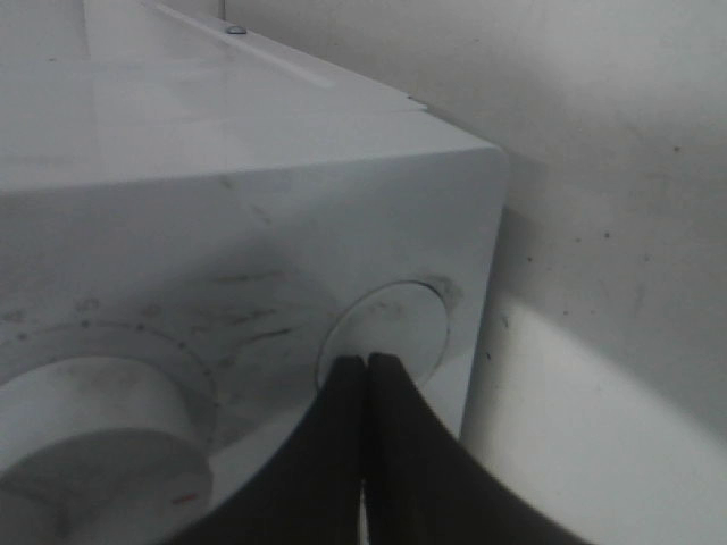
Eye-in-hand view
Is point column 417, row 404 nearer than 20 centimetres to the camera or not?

Yes

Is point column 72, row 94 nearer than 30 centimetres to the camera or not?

Yes

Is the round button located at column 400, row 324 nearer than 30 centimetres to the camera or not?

Yes

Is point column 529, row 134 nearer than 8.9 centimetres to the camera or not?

No

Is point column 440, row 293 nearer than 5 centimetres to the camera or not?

No

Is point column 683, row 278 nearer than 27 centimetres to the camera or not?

Yes

